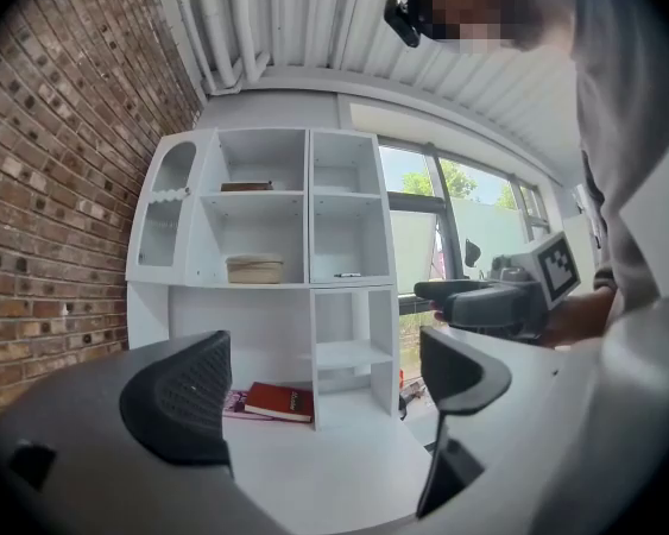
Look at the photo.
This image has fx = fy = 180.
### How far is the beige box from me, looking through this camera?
0.574 m

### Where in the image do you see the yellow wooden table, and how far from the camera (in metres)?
No yellow wooden table in view, so I can't say.

